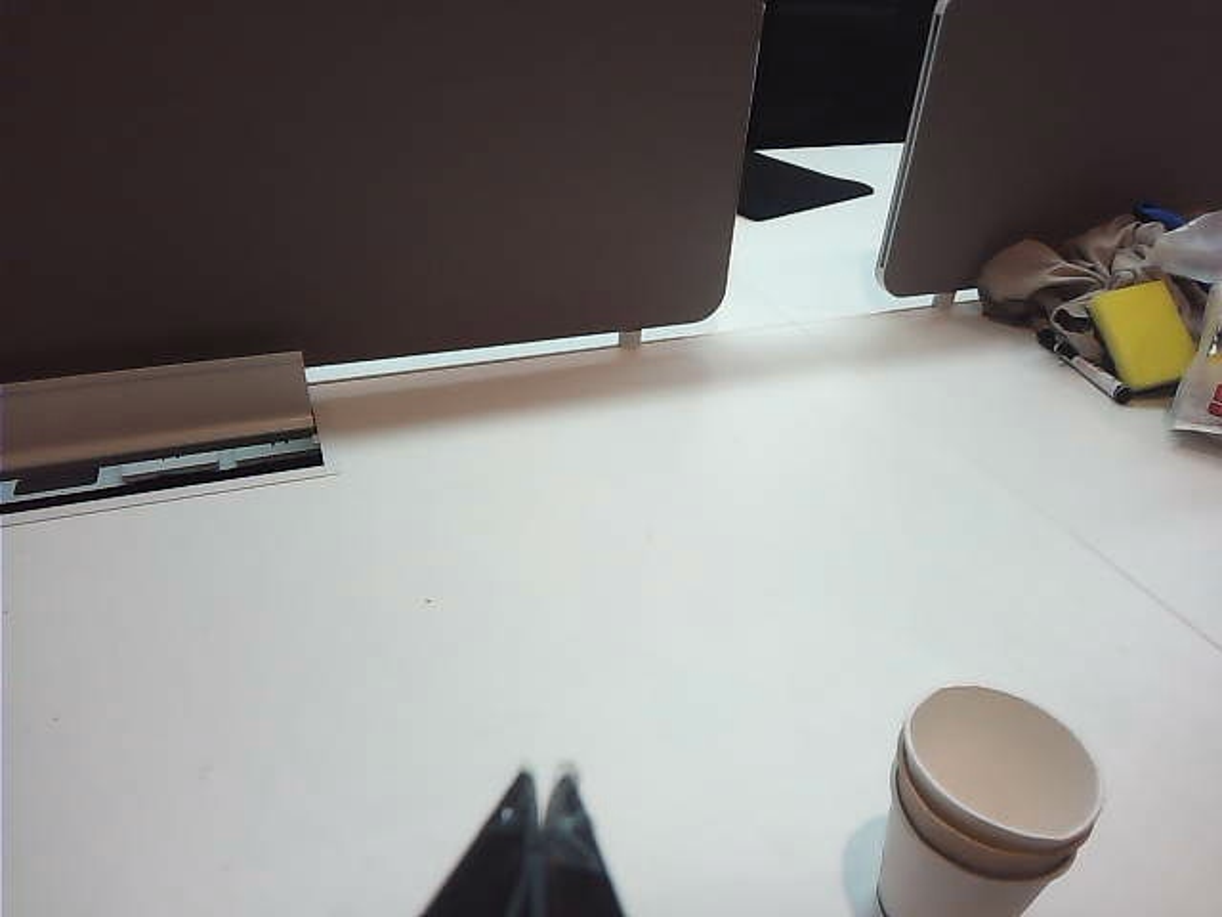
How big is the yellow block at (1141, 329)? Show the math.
True size ≈ 10.2 cm
Endpoints: (1123, 288), (1166, 382)
Size in the image = √((1166 - 1123)² + (382 - 288)²) = 103 px
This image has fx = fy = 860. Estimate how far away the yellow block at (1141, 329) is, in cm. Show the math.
Distance = focal length · true size / size in the image = 860 · 10.2 / 103 = 85.2 cm
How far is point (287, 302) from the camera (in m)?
0.733
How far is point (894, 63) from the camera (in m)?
2.419
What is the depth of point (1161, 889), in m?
0.416
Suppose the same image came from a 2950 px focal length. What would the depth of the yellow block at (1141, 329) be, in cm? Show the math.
Distance = focal length · true size / size in the image = 2950 · 10.2 / 103 = 292.1 cm
